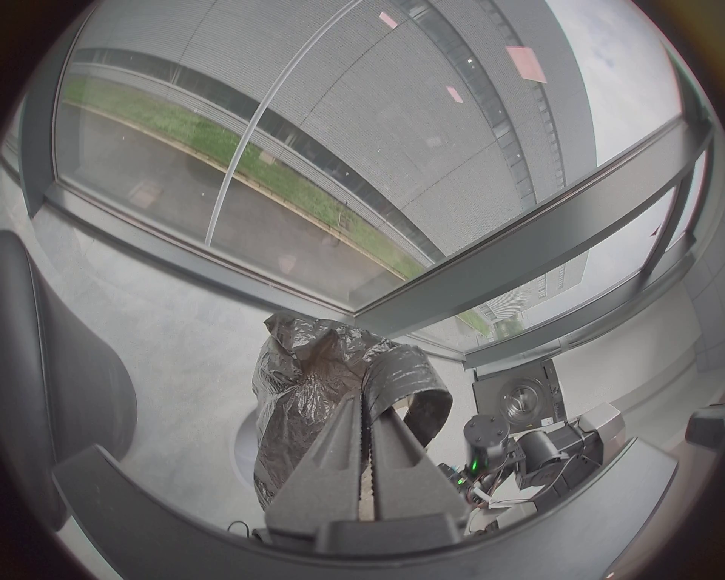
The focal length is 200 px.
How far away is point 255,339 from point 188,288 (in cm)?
27.3

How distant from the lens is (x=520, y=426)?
1281mm

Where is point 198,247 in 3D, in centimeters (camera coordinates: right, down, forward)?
(-52.9, -14.0, 50.9)

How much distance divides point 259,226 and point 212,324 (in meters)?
0.33

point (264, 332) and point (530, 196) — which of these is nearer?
point (530, 196)

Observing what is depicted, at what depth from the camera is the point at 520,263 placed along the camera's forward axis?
45.9cm

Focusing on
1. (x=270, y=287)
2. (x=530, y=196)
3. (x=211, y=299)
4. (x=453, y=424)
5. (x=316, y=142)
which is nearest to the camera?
(x=316, y=142)

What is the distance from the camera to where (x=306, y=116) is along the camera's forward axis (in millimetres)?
287

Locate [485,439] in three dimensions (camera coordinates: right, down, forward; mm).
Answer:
(134, 163, 161)

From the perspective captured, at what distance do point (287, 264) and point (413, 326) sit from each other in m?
0.48

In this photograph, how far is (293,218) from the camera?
484 millimetres

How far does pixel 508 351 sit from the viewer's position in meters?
1.54

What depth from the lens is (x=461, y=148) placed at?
1.130ft

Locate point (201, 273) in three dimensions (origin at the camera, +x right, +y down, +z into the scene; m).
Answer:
(-0.500, -0.054, 0.499)

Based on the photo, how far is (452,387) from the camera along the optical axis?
56.16 inches

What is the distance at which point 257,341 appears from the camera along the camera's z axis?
0.59 m

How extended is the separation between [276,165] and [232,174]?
0.11m

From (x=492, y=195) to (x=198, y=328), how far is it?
0.92m

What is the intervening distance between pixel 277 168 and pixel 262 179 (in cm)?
4.8

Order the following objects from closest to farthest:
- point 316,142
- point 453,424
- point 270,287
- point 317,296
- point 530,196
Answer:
point 316,142 → point 530,196 → point 270,287 → point 317,296 → point 453,424

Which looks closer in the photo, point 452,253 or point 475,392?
point 452,253

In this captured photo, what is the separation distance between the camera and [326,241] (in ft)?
1.85
